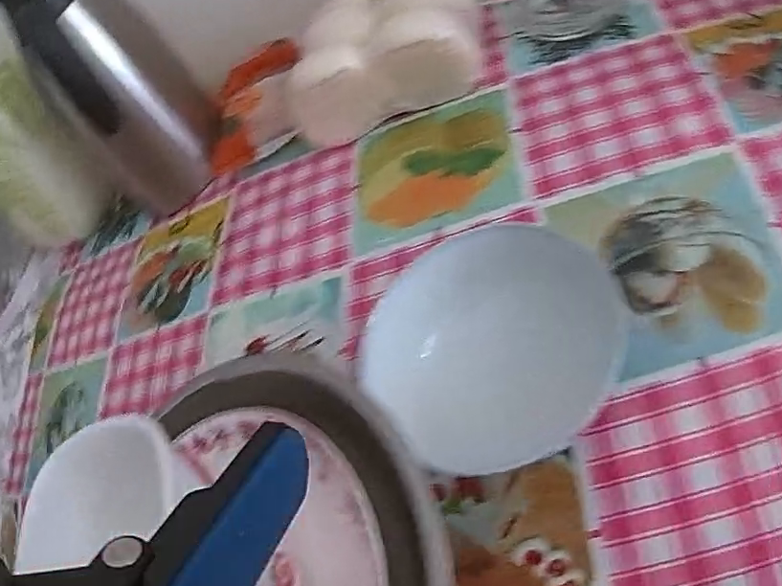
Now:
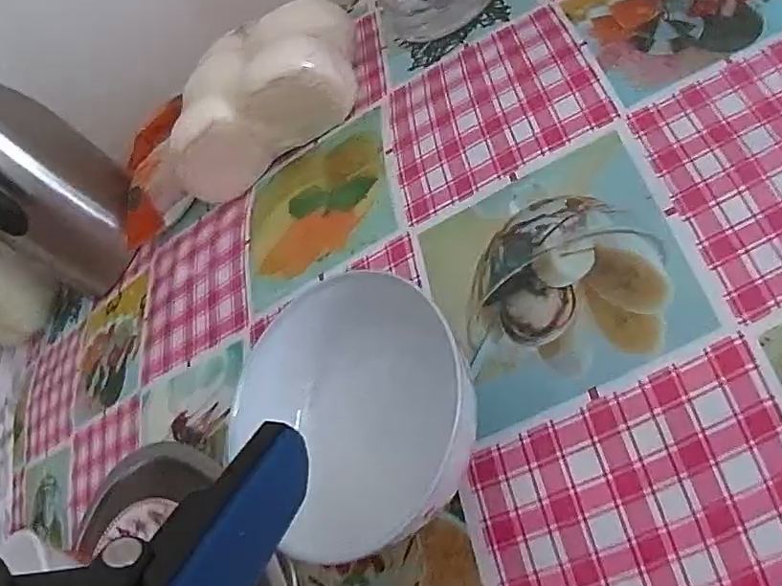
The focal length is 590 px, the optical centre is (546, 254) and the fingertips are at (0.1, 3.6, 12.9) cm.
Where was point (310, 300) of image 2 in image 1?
[462, 242]
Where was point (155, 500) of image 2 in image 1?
[252, 410]
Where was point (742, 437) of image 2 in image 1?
out of view
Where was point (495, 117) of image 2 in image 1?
[621, 120]
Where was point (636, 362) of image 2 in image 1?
[739, 340]
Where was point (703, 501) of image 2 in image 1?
out of view
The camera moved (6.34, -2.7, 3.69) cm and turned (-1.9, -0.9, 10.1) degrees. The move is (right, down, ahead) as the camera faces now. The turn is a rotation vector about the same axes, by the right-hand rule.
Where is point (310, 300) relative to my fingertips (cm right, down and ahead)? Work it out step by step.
In image 1: (462, 242)
Lens distortion: too large to triangulate
Depth by eye ≈ 23.4 cm
Right of the camera ≈ -9.9 cm
Down from the camera ≈ 1.9 cm
Offset = (right, down, depth) - fingertips = (-9.9, 1.9, 23.4) - (0.1, 3.6, 12.9) = (-10.0, -1.7, 10.5) cm
Between the fingers? no
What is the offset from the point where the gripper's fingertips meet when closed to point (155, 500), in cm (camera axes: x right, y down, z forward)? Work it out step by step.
In image 1: (252, 410)
Lens distortion: too large to triangulate
Depth by eye ≈ 21.4 cm
Right of the camera ≈ -18.3 cm
Down from the camera ≈ 11.5 cm
Offset = (right, down, depth) - fingertips = (-18.3, 11.5, 21.4) - (0.1, 3.6, 12.9) = (-18.4, 7.9, 8.5) cm
Between the fingers? no
